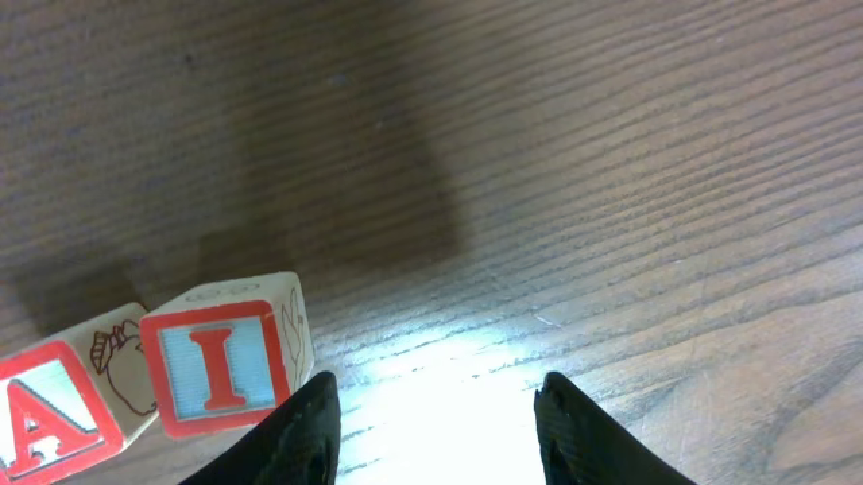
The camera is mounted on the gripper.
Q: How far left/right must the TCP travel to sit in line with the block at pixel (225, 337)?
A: 0.047 metres left
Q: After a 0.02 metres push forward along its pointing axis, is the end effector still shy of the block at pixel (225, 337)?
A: No
